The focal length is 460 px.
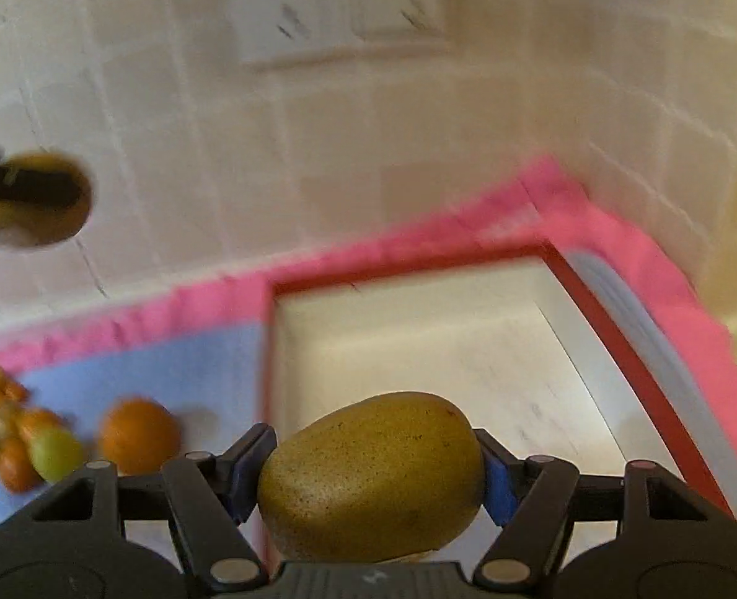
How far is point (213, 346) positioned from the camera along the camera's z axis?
0.381 m

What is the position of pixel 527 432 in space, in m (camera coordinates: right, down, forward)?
(0.107, 0.088, 0.287)

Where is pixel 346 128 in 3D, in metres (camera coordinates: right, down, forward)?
(-0.019, -0.148, 0.380)

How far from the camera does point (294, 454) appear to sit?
4.11 inches

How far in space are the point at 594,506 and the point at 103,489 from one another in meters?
0.096

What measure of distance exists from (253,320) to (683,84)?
40.3 centimetres

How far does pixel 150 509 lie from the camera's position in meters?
0.079

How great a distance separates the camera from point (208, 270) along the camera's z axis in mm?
438

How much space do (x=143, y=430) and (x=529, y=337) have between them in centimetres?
29.4

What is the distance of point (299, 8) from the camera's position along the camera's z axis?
1.003 ft

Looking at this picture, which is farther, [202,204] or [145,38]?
[202,204]

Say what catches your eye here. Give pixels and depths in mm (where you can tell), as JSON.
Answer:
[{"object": "double socket", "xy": [340, 12], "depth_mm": 312}, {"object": "red-rimmed white box", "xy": [607, 313]}]

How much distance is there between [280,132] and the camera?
0.373m

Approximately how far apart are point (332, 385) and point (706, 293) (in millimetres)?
303

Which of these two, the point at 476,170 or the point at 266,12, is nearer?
the point at 266,12

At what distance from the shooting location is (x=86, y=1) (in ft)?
0.869

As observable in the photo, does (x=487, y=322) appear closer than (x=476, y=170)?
Yes

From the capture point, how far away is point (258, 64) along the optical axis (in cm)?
33.1
